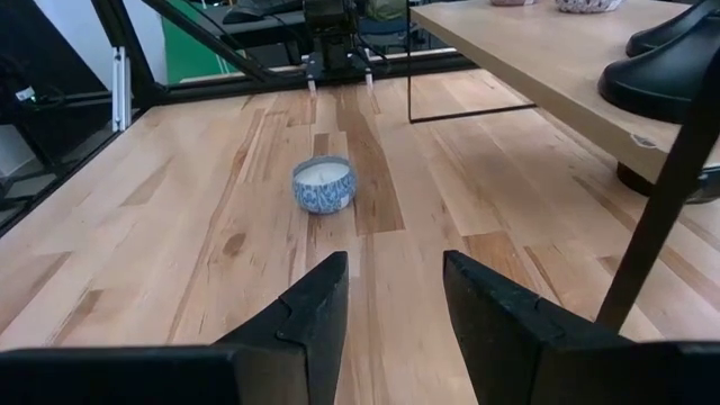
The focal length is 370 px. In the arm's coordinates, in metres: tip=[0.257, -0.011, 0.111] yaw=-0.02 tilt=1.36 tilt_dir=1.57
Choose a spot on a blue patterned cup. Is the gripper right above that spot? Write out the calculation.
Blue patterned cup: at (323, 176)
Where the gripper would land: below the image
Offset right in the image ~ -0.065 m
Offset up in the image ~ 0.231 m
Image right, in the arm's axes = (cos(yaw), sin(yaw)) = (cos(-0.02), sin(-0.02)) = (1.000, -0.020)
Image up, in the arm's axes = (-sin(yaw), cos(yaw)) = (0.020, 1.000)
Move = offset right * image right + offset up * image up = -0.065 * (1.000, -0.020) + 0.231 * (0.020, 1.000) = (-0.060, 0.232) m
New position = tip + move = (0.257, -0.011) + (-0.060, 0.232) = (0.197, 0.221) m
Distance to move = sqrt((-0.060)**2 + 0.232**2) = 0.240 m
Lined up (within 0.02 m)? 0.240 >= 0.02, so no
